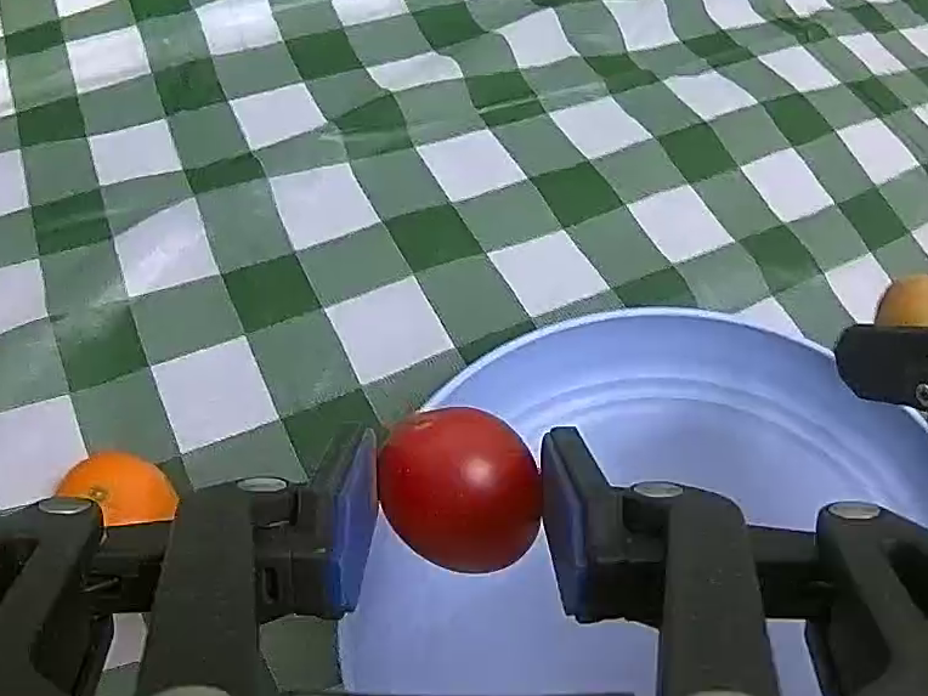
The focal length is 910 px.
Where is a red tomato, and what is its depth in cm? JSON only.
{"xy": [459, 488], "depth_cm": 14.3}
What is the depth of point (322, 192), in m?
0.34
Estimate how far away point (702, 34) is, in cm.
43.7
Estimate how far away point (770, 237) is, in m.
0.35
